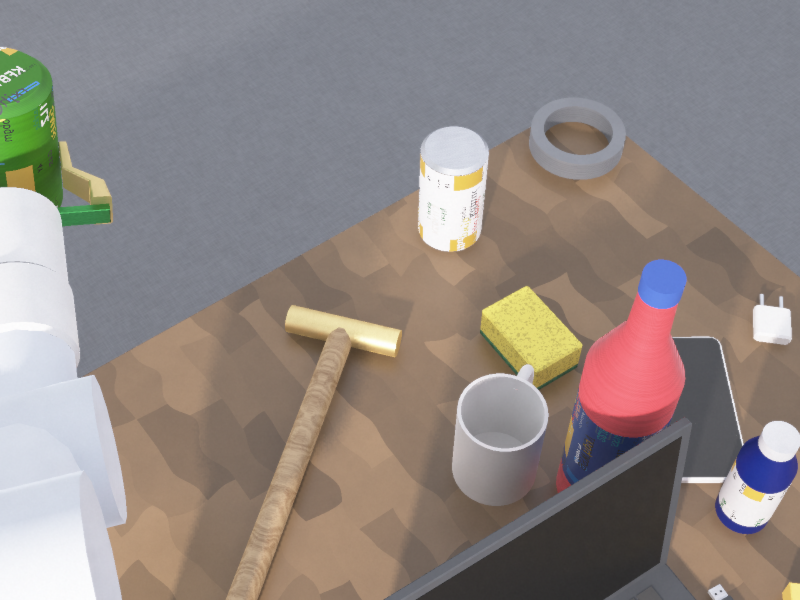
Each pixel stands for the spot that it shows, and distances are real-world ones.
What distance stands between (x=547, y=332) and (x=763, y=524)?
255 mm

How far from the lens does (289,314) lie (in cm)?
109.1

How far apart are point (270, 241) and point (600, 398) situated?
127.7 centimetres

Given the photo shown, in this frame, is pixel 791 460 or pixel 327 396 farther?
pixel 327 396

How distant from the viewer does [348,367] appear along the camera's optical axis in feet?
3.563

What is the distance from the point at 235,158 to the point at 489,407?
1.291 metres

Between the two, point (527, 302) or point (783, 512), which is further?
point (527, 302)

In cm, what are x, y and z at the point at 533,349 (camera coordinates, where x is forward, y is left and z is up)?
(105.4, -12.4, -4.6)

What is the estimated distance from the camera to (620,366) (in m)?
0.829

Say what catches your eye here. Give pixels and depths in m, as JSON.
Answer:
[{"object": "bottle", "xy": [759, 478], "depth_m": 0.915}]

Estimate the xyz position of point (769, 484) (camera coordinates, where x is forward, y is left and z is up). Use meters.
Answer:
(0.914, -0.298, -0.149)

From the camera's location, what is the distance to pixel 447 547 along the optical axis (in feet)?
3.198

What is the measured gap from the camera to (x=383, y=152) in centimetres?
219.1

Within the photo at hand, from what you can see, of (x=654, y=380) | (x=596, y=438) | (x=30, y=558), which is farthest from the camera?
(x=596, y=438)

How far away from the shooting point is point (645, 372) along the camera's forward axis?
823 millimetres

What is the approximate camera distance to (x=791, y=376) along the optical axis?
1084 mm

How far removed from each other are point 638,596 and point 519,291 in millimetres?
310

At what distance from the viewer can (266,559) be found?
3.099 feet
